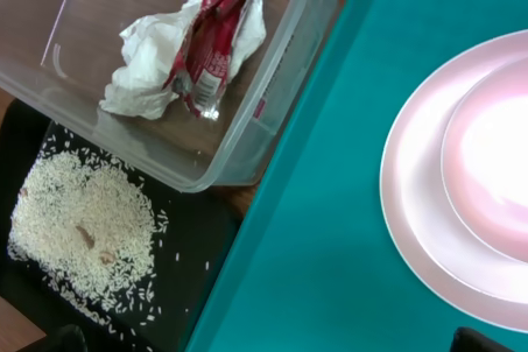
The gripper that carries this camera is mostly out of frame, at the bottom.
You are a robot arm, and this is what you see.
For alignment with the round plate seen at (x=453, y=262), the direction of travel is right.
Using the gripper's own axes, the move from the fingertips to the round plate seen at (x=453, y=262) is 12.5 cm right, 6.7 cm down and 14.3 cm forward.
